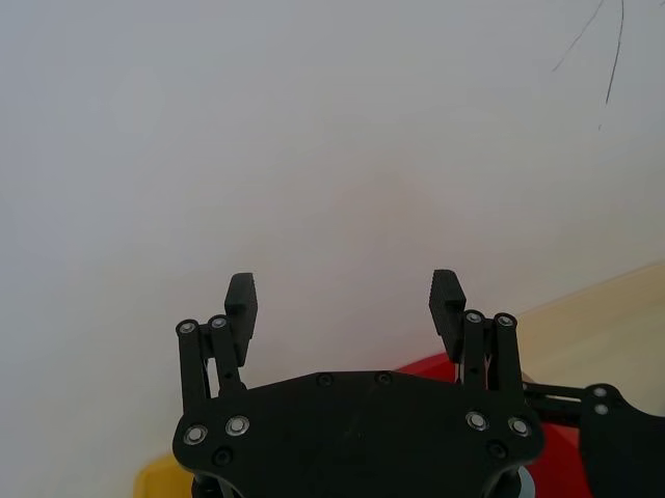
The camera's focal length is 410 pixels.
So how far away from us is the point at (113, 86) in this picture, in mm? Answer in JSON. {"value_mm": 267}
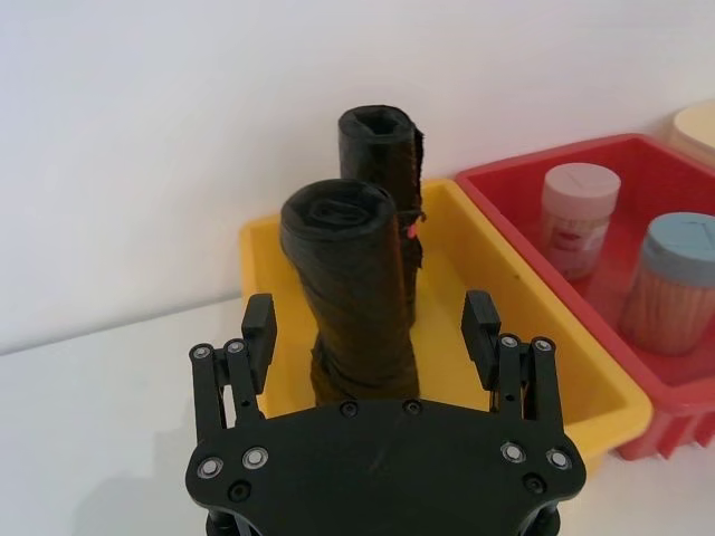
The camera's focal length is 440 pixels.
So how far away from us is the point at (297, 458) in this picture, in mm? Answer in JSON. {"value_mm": 104}
